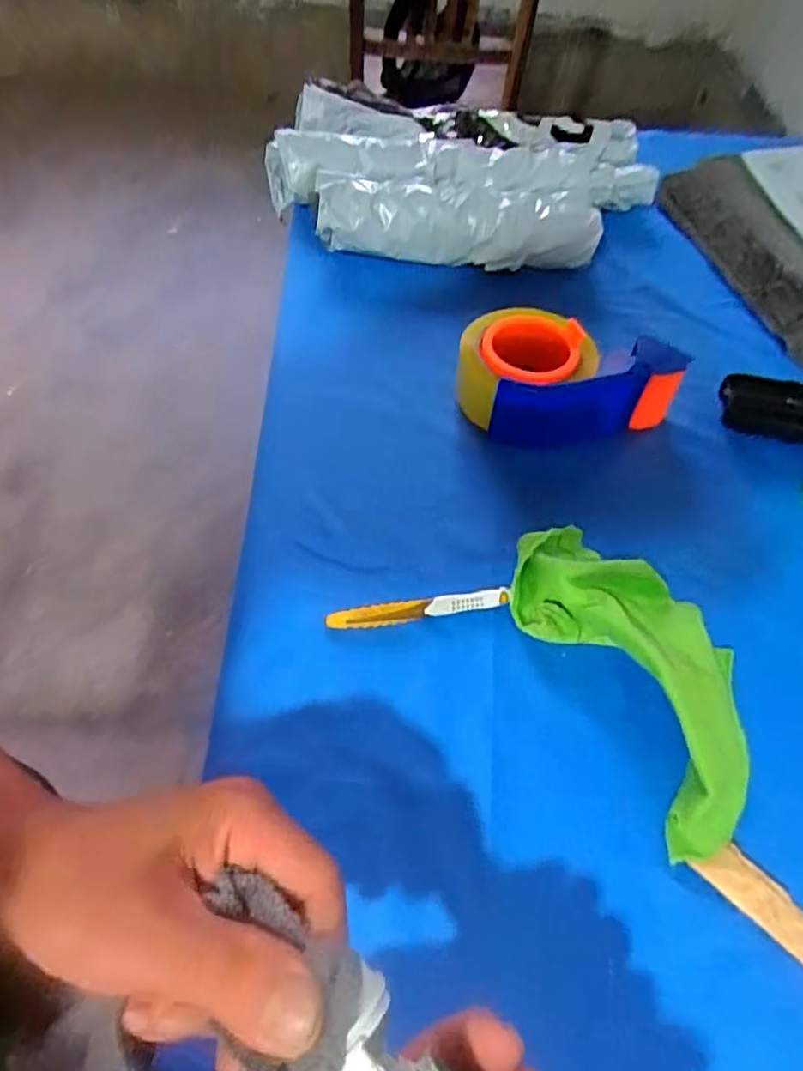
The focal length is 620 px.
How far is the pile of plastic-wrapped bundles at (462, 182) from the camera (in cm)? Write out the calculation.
Edges: (264, 155), (653, 202)
Physical span across the line of sight ≈ 39.2 cm
Apparent span = sqrt((653 - 264)^2 + (202 - 155)^2) = 392 px
Depth = focal length * physical span / apparent span = 620 * 39.2 / 392 = 62.0 cm
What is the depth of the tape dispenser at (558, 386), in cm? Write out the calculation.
Edges: (457, 358), (667, 412)
Physical span across the line of sight ≈ 16.8 cm
Apparent span = sqrt((667 - 457)^2 + (412 - 358)^2) = 217 px
Depth = focal length * physical span / apparent span = 620 * 16.8 / 217 = 48.0 cm
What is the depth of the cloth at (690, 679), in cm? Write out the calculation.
Edges: (526, 533), (729, 843)
Physical span across the line of sight ≈ 21.5 cm
Apparent span = sqrt((729 - 526)^2 + (843 - 533)^2) = 371 px
Depth = focal length * physical span / apparent span = 620 * 21.5 / 371 = 35.9 cm
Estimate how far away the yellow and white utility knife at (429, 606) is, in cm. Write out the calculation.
Edges: (324, 624), (510, 595)
Physical span across the line of sight ≈ 11.7 cm
Apparent span = sqrt((510 - 324)^2 + (624 - 595)^2) = 188 px
Depth = focal length * physical span / apparent span = 620 * 11.7 / 188 = 38.6 cm
